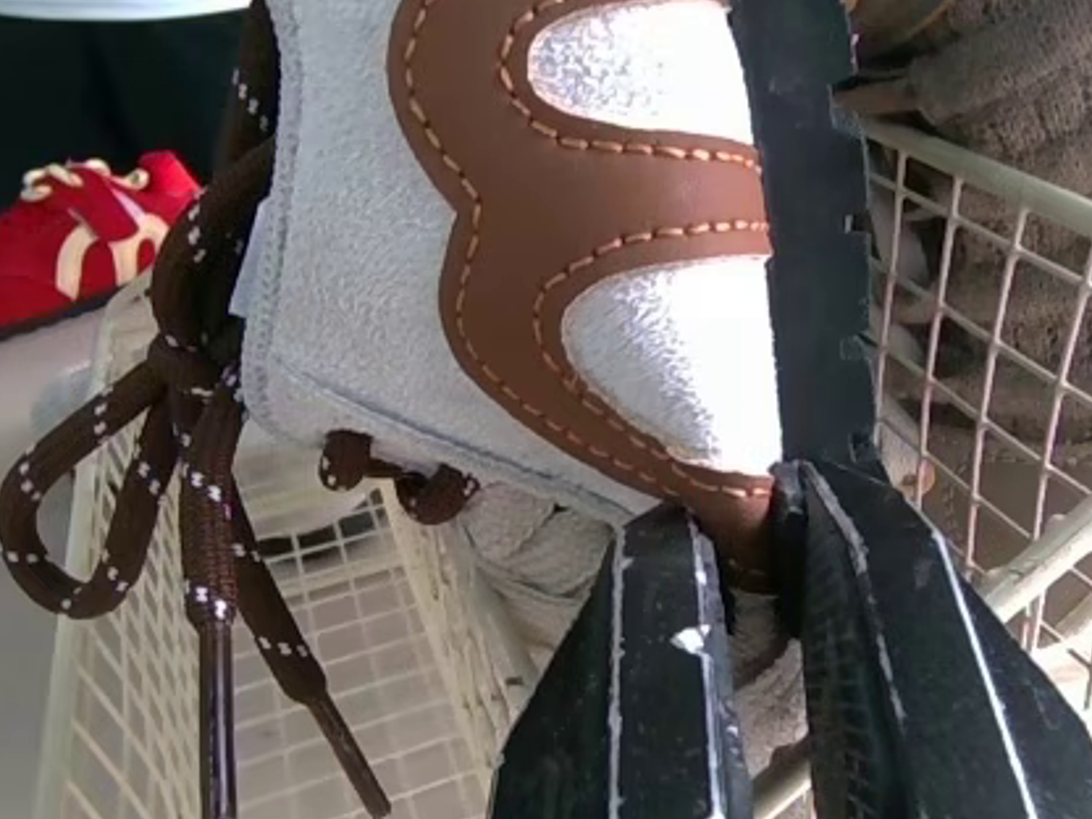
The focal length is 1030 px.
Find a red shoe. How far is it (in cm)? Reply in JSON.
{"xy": [85, 229], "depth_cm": 52.0}
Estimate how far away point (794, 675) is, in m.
0.100
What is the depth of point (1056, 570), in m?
0.102
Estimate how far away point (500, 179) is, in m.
0.091
